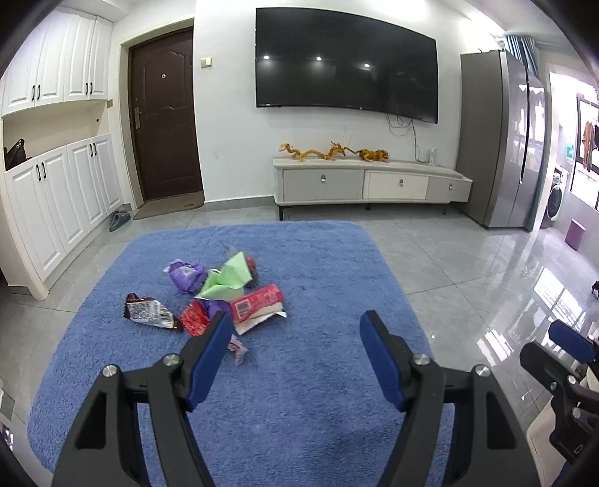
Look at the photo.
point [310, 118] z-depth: 151 centimeters
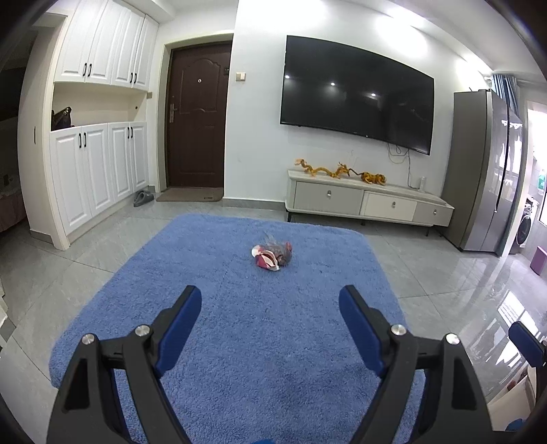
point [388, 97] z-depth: 140 centimeters
